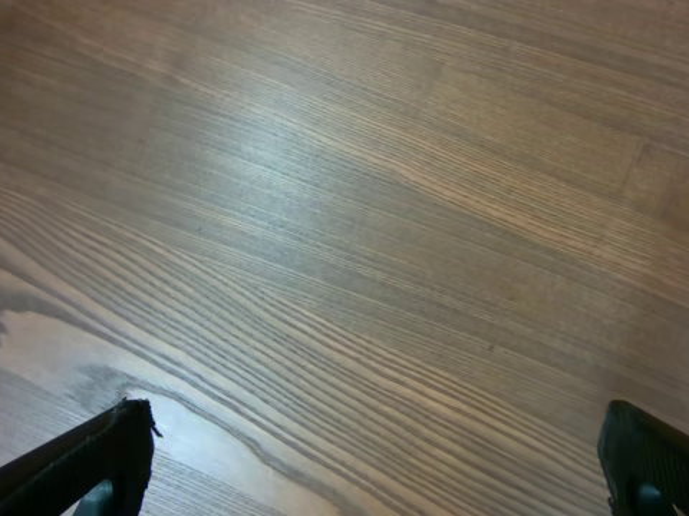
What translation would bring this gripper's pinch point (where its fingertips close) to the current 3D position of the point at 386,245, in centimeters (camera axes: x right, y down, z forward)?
(2.7, -4.3, 26.5)

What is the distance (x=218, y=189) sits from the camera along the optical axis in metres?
0.385

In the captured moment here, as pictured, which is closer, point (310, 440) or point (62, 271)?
point (310, 440)

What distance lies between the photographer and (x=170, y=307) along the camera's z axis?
1.267ft

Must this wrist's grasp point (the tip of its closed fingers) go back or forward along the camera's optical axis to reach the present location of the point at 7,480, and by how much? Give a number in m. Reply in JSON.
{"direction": "back", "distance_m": 0.030}

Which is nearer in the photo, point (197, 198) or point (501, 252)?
point (501, 252)

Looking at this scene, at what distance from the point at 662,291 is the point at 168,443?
0.396 metres

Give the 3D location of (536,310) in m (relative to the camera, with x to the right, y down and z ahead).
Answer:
(0.143, 0.039, 0.338)

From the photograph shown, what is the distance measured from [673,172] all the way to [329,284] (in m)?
0.273

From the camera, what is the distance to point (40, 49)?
0.421 meters

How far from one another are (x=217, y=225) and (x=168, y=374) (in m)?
0.126

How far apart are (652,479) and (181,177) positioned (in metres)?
0.381

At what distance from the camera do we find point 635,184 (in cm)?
33.1

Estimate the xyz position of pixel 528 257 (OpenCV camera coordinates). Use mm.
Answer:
(139, -1, 341)

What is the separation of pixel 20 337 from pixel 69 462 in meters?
0.405

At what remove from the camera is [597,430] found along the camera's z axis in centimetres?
32.5

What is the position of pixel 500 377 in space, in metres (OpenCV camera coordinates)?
(0.116, 0.089, 0.339)

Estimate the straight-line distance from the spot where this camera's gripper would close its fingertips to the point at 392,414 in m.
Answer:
0.272

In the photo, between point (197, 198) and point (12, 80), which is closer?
point (197, 198)

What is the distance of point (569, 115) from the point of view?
0.343 meters

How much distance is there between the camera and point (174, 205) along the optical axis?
1.283 feet

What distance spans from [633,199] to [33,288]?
0.486 m

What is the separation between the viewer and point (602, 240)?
0.333m

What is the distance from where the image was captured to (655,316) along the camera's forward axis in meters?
0.323

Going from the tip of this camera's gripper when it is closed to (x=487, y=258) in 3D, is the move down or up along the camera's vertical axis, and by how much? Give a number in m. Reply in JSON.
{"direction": "up", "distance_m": 0.033}
